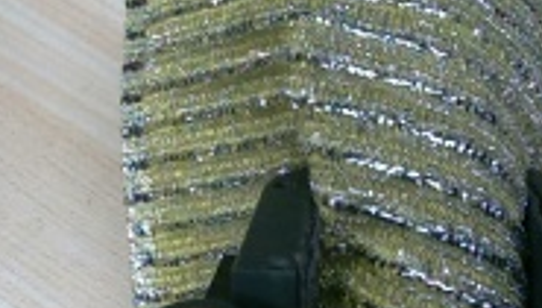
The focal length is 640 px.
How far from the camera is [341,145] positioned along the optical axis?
0.301 feet

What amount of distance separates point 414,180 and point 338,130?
0.53 inches

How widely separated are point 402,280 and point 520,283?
1.7cm

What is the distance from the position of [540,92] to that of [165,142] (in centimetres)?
6.3

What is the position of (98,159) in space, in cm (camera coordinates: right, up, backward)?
(-4.4, -0.2, -17.2)

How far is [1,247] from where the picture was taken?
17.0 cm

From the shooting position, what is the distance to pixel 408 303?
3.28 inches

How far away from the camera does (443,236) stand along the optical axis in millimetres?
84

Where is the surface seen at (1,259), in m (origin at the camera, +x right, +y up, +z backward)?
(-0.066, -0.027, -0.169)

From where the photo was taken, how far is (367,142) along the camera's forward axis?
0.09 meters

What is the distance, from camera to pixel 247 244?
78 mm

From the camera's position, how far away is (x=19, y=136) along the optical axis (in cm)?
17.7

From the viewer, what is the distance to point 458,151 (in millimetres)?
88

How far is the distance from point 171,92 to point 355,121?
0.111 ft

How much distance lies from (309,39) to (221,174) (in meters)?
0.03

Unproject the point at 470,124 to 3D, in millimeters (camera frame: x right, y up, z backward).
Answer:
(29, 4, -89)

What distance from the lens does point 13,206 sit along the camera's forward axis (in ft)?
0.56
